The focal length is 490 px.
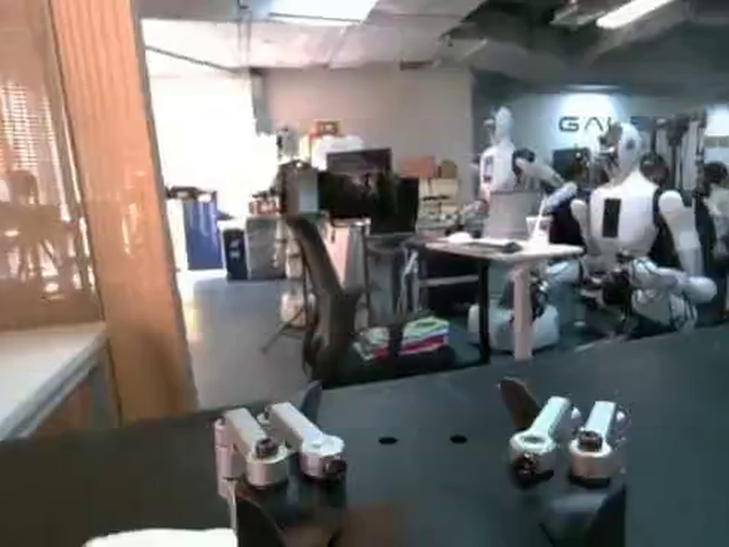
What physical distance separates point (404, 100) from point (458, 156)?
998 mm

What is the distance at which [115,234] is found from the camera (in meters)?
1.17

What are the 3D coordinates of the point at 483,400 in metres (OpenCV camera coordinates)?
(0.140, 0.148, 0.566)

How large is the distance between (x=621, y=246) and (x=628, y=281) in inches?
17.91

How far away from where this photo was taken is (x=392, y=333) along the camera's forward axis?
158.7 centimetres

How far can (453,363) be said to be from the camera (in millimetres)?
1731

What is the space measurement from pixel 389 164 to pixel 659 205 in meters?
1.19

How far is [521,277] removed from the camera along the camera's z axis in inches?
73.98

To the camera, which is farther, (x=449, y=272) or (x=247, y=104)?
(x=247, y=104)

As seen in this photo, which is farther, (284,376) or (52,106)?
(284,376)

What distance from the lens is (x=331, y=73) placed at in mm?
6105

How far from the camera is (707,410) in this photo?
1.630 ft

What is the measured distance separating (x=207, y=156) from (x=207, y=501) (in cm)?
617.0

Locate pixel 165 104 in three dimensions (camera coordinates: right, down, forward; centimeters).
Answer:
(-236.9, -201.6, 596.5)

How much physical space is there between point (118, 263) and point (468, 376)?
916 millimetres

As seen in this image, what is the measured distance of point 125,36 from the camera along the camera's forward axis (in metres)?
0.91

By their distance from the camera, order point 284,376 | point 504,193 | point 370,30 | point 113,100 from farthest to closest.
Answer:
point 370,30, point 284,376, point 504,193, point 113,100

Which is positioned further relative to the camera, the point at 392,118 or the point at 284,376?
the point at 392,118

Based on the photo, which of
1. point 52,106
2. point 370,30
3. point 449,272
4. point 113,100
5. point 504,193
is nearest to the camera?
point 113,100

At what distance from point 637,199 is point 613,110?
15.558 ft

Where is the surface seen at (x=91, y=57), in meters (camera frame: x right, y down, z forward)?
(-0.567, -0.450, 1.043)

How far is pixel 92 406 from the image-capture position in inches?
43.79

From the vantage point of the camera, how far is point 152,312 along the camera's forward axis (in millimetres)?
1094
